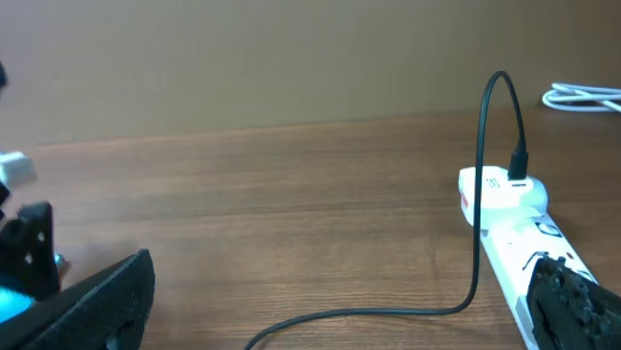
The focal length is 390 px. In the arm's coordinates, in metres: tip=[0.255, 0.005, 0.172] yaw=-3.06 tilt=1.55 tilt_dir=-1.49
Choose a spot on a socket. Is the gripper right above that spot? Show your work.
Socket: pixel (508, 219)
Going straight down, the gripper lands: below the picture
Error right in the picture ≈ 0.130 m
Error up in the picture ≈ 0.196 m
Picture right, in the arm's axes = (cos(yaw), sin(yaw)) = (cos(-3.06), sin(-3.06)) = (-0.997, -0.082)
Picture up, in the arm's axes = (-sin(yaw), cos(yaw)) = (0.082, -0.997)
Move = error right · picture right + error up · picture up = 0.130 · (-0.997, -0.082) + 0.196 · (0.082, -0.997) = (-0.114, -0.206) m
Goal = tip + move = (0.255, 0.005) + (-0.114, -0.206) = (0.141, -0.201) m
Length of the move = √((-0.114)² + (-0.206)²) = 0.235 m
Lined up (within 0.02 m)? 0.235 ≥ 0.02, so no
